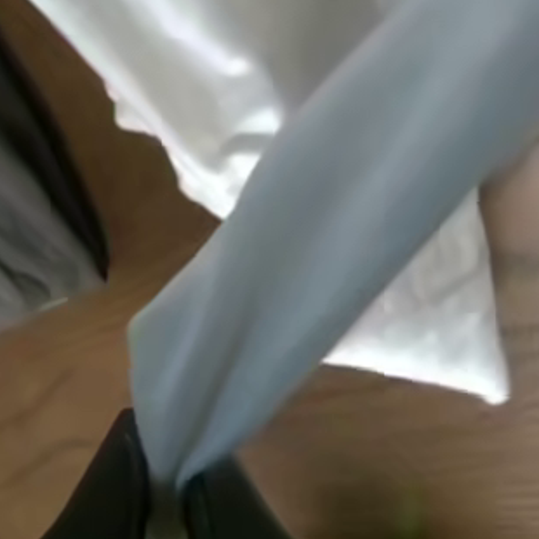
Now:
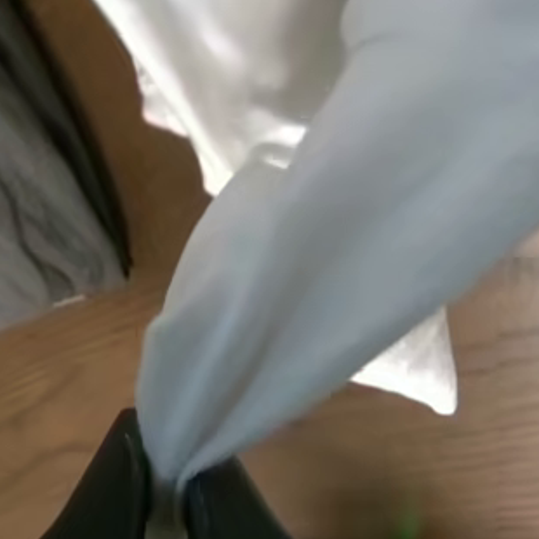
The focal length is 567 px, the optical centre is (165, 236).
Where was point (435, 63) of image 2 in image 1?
[392, 52]
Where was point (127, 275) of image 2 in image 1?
[105, 277]
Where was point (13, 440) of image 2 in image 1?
[18, 437]
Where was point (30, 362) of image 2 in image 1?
[25, 362]
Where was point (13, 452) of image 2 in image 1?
[19, 448]
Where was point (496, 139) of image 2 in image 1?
[462, 134]
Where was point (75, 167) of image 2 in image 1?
[41, 172]
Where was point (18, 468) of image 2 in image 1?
[26, 463]
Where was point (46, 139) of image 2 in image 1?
[5, 146]
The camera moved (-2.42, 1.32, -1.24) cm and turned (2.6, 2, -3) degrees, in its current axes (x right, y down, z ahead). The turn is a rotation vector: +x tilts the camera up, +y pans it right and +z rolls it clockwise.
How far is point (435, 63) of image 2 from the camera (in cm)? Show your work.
In image 1: (392, 52)
Lens distortion: small
Corrected for the turn = (392, 52) rotated by (-2.6, -2, 3) degrees = (375, 94)
Disparity in x = 375 - 435 = -60 px
Pixels from centre = 375 - 165 = 210 px
Depth = (focal length × move right - pixels from centre × move ahead) / disparity = (567 × (-2.42) - 210 × (-1.24)) / (-60) = (-1372.14 - (-260.4)) / (-60) = -1111.74 / (-60) = 18.5 cm
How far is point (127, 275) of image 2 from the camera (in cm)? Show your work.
In image 1: (105, 277)
Lens distortion: small
Corrected for the turn = (105, 277) rotated by (-2.6, -2, 3) degrees = (82, 299)
Disparity in x = 82 - 127 = -45 px
Pixels from centre = 82 - 165 = -83 px
Depth = (focal length × move right - pixels from centre × move ahead) / disparity = (567 × (-2.42) - (-83) × (-1.24)) / (-45) = (-1372.14 - 102.92) / (-45) = -1475.06 / (-45) = 32.8 cm
